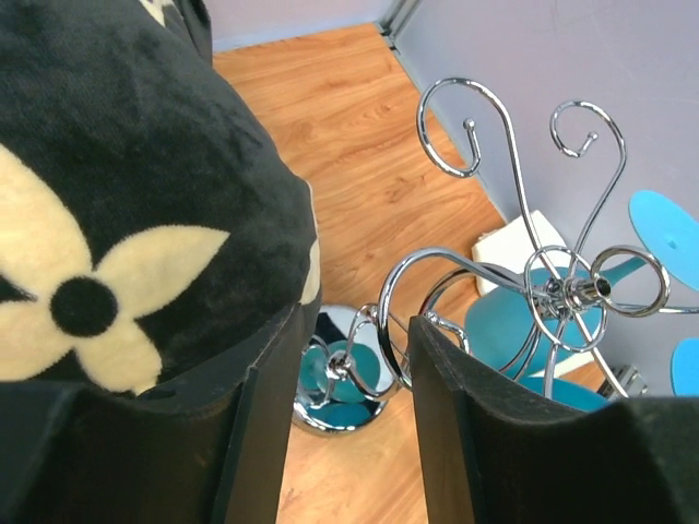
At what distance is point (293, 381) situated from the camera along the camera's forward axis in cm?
13.3

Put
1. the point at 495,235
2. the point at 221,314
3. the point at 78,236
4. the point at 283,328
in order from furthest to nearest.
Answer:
the point at 495,235
the point at 221,314
the point at 78,236
the point at 283,328

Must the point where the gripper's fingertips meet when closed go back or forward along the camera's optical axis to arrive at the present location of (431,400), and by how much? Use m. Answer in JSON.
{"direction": "back", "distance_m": 0.047}

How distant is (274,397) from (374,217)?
49.5 cm

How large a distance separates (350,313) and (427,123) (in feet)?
1.218

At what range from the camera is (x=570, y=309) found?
21.7 cm

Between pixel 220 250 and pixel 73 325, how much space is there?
8.9 centimetres

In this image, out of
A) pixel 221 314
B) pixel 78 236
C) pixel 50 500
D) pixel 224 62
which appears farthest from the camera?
pixel 224 62

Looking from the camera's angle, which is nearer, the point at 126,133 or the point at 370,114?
the point at 126,133

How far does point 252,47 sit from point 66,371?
51.2 cm

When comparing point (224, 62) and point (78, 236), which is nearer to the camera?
point (78, 236)

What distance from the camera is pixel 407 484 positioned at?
486 mm

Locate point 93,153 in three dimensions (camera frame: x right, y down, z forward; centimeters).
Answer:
(-13.6, -5.8, 21.8)

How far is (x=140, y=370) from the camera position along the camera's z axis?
269mm

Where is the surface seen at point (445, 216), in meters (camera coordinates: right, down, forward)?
(0.134, -0.074, 0.646)

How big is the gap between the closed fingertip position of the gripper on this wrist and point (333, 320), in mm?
343

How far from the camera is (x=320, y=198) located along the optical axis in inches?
22.04

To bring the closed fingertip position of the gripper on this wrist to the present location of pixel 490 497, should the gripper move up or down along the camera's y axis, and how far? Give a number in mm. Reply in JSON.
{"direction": "down", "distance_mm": 16}

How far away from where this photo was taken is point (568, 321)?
0.221m

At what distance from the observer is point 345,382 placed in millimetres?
472

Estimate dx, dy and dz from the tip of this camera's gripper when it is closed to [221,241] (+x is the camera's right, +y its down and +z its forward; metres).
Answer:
(-0.084, -0.034, 0.119)

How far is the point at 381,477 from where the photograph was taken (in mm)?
475

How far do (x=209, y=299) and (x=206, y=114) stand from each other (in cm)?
11.7

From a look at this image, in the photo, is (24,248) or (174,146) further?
(174,146)

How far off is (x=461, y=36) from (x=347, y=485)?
0.675 m

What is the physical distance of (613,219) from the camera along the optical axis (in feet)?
2.103

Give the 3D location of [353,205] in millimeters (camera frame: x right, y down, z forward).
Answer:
(-4, -81, 578)
